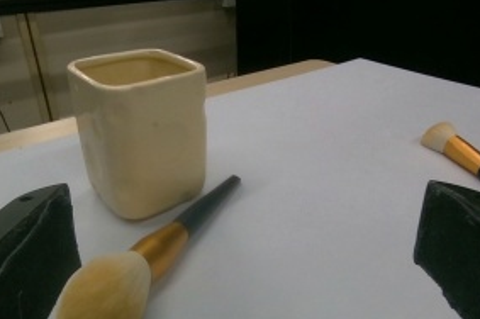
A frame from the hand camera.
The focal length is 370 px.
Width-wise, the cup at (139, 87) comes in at 3.7 inches.
